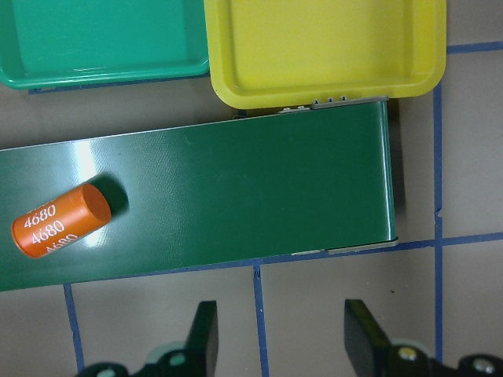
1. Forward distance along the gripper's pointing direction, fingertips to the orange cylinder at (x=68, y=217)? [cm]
20.3 cm.
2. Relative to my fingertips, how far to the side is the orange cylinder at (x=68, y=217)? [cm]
Left: 19.5 cm.
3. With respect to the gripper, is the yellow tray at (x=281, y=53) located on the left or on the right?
Right.
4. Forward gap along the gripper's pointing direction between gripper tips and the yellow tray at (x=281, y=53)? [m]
0.294 m.
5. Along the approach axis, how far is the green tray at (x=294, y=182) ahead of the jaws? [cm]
23.3 cm.
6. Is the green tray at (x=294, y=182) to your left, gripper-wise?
No.
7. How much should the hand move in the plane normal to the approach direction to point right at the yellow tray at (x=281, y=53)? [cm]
Right: 2.1 cm, up: 18.7 cm.
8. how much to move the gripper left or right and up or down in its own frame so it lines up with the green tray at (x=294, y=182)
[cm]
Right: 3.1 cm, up: 3.8 cm.
